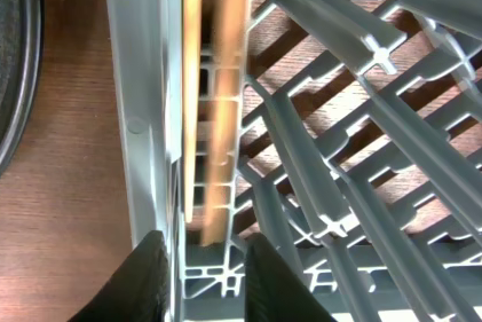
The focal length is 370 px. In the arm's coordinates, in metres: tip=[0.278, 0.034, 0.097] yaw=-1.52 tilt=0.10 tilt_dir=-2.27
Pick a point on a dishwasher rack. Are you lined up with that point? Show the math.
Dishwasher rack: pixel (141, 81)
Where the gripper would land: (186, 103)
Gap right in the picture ≈ -0.012 m
Gap up in the picture ≈ 0.043 m
Picture right, in the arm's axes = (cos(yaw), sin(yaw)) = (cos(-1.52), sin(-1.52)) = (0.051, -0.999)
Picture up, in the arm's axes = (-sin(yaw), cos(yaw)) = (0.999, 0.051)
Move = gap right × picture right + gap up × picture up = -0.012 × (0.051, -0.999) + 0.043 × (0.999, 0.051) = (0.042, 0.014) m
New position = tip + move = (0.278, 0.034) + (0.042, 0.014) = (0.320, 0.048) m
Length of the move = √(0.042² + 0.014²) = 0.044 m
Lined up (within 0.02 m)? 0.044 ≥ 0.02, so no
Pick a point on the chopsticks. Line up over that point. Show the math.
Chopsticks: pixel (220, 81)
Where the gripper would land: (186, 103)
Gap right in the picture ≈ 0.015 m
Gap up in the picture ≈ 0.006 m
Picture right, in the arm's axes = (cos(yaw), sin(yaw)) = (cos(-1.52), sin(-1.52)) = (0.051, -0.999)
Picture up, in the arm's axes = (-sin(yaw), cos(yaw)) = (0.999, 0.051)
Move = gap right × picture right + gap up × picture up = 0.015 × (0.051, -0.999) + 0.006 × (0.999, 0.051) = (0.007, -0.015) m
New position = tip + move = (0.278, 0.034) + (0.007, -0.015) = (0.285, 0.019) m
Length of the move = √(0.007² + (-0.015)²) = 0.017 m
Already lined up (within 0.02 m)? 0.017 < 0.02, so yes
